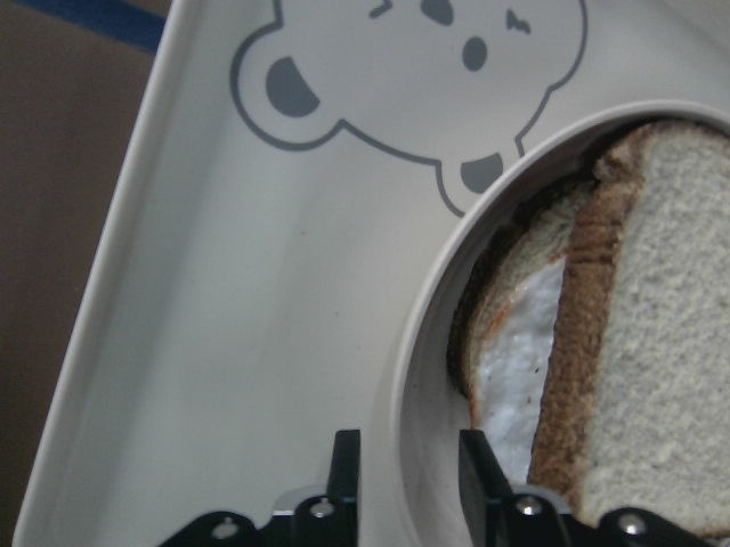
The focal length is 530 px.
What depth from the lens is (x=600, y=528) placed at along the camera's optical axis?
109mm

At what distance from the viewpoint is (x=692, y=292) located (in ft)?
0.653

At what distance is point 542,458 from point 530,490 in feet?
0.258

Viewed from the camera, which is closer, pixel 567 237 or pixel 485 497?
pixel 485 497

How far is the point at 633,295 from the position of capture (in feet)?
0.624

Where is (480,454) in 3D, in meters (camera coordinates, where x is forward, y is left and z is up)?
(0.142, -0.030, -0.048)

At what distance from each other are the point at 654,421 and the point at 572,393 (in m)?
0.036

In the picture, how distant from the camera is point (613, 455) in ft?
0.624

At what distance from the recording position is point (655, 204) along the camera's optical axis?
0.622 feet

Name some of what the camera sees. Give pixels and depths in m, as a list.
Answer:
- bread (674,319): 0.197 m

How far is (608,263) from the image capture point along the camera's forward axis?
187 mm

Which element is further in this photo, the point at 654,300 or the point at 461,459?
the point at 654,300

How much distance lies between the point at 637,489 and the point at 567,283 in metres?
0.079

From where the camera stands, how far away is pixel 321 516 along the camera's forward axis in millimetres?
110

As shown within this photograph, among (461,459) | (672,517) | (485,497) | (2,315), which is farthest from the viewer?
(672,517)

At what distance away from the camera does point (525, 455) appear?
0.198 meters

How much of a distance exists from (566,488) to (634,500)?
0.106 feet

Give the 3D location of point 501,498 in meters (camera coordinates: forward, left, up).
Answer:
(0.119, -0.030, -0.050)
